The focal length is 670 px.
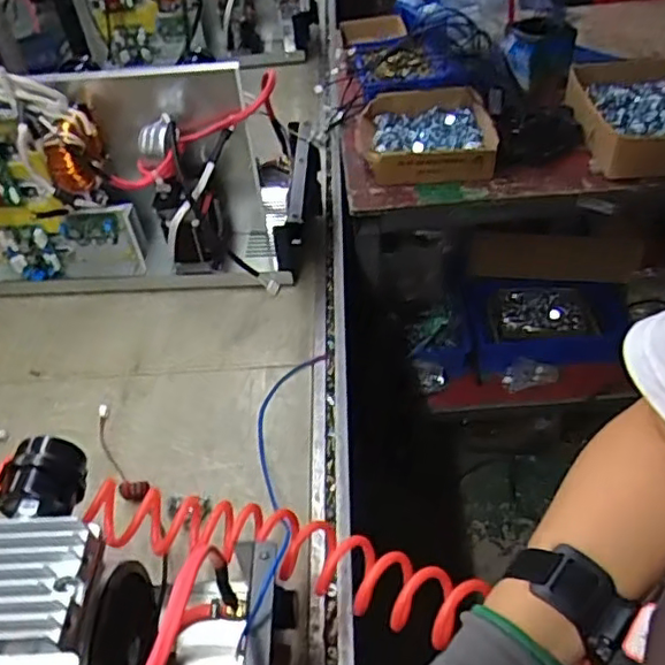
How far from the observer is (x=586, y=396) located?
51.33 inches

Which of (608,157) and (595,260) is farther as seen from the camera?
(595,260)

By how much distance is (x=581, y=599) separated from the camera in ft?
1.198

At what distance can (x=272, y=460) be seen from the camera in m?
0.724

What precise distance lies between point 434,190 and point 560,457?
762mm

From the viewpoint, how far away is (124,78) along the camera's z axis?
0.846m

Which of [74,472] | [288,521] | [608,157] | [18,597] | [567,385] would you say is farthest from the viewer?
[567,385]

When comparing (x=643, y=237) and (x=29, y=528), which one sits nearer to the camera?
(x=29, y=528)

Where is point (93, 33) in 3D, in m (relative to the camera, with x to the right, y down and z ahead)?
(-0.488, -0.610, 1.374)

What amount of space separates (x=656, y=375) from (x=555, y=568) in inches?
4.77

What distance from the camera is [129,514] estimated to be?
2.261ft

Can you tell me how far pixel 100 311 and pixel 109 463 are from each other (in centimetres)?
27.8

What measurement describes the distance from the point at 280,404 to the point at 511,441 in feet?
2.745

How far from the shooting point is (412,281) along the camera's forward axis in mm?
1410

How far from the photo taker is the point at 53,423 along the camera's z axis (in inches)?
31.14

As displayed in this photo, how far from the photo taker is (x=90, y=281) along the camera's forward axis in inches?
37.57

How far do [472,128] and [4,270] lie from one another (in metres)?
0.744

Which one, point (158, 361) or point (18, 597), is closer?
point (18, 597)

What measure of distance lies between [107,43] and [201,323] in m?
0.817

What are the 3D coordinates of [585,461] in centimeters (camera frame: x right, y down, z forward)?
(15.7, 8.0, 41.8)

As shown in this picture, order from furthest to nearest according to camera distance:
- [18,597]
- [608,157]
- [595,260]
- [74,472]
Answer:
1. [595,260]
2. [608,157]
3. [74,472]
4. [18,597]

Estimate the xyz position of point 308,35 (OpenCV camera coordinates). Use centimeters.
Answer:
(-5.0, -63.7, 143.8)

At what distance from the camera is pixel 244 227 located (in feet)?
3.400
